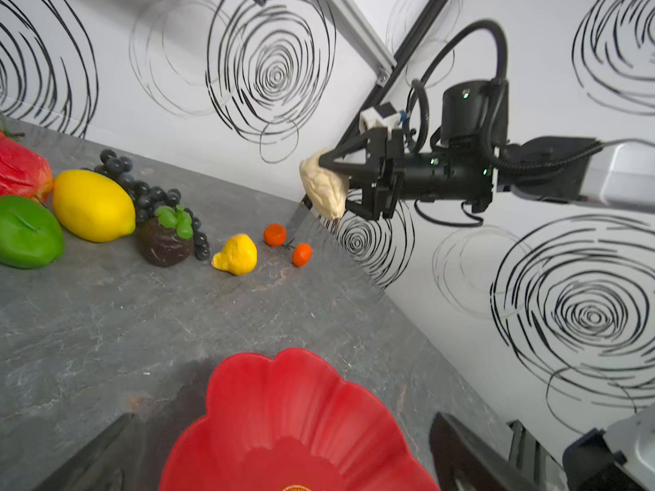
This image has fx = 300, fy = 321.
How much deeper does the point at (x=443, y=42) sit in the image than the point at (x=508, y=158)? Give it in centimeters.
Answer: Approx. 46.0 cm.
How much deeper does the point at (x=293, y=162) sit in the image than the point at (x=506, y=353)? Give it in centimeters.
Answer: Approx. 16.4 cm.
How much deeper does the point at (x=246, y=31) sit in the image than the point at (x=11, y=455)? Give it in centimeters.
Answer: Approx. 42.4 cm.
So how far away from us is the point at (x=620, y=10) in this picture? Give it in centimeters.
Answer: Approx. 65.4 cm.
Distance, the point at (x=443, y=42) to the point at (x=508, y=158)? Give it in centimeters.
Answer: Approx. 61.0 cm.
